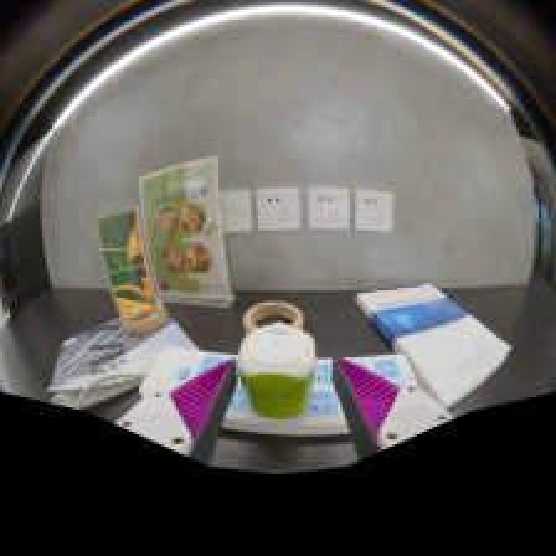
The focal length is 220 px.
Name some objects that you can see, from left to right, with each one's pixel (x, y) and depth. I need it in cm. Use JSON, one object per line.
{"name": "round wooden card holder", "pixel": [135, 326], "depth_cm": 33.2}
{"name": "white wall socket", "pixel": [237, 212], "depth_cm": 44.3}
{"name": "tape roll", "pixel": [276, 309], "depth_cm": 40.2}
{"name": "green and white container", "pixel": [276, 363], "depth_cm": 14.2}
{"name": "white wall socket", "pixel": [279, 209], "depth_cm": 43.5}
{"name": "white power strip", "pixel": [323, 415], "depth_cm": 17.6}
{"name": "white wall socket", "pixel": [326, 207], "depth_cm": 42.4}
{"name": "white wall socket", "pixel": [373, 209], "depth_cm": 41.5}

